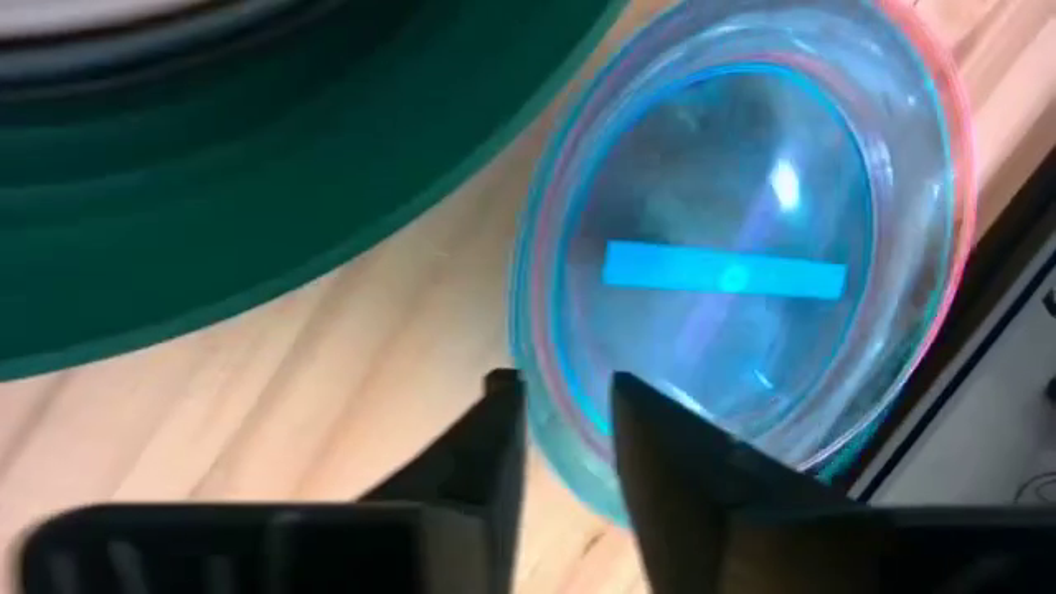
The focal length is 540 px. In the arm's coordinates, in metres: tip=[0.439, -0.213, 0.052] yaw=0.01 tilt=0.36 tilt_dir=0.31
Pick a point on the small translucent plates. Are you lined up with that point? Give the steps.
Small translucent plates: pixel (751, 248)
Going straight down, the gripper lands at: (500, 322)
Error right in the image ≈ 0.075 m
Error up in the image ≈ 0.020 m
Image right, in the arm's axes = (cos(yaw), sin(yaw)) = (cos(0.01), sin(0.01)) = (1.000, 0.010)
Image up, in the arm's axes = (-sin(yaw), cos(yaw)) = (-0.010, 1.000)
Move = error right × image right + error up × image up = 0.075 × (1.000, 0.010) + 0.020 × (-0.010, 1.000) = (0.075, 0.021) m
Goal = tip + move = (0.439, -0.213) + (0.075, 0.021) = (0.514, -0.192) m
Distance to move = √(0.075² + 0.021²) = 0.078 m
Lined up (within 0.02 m)? 0.078 ≥ 0.02, so no
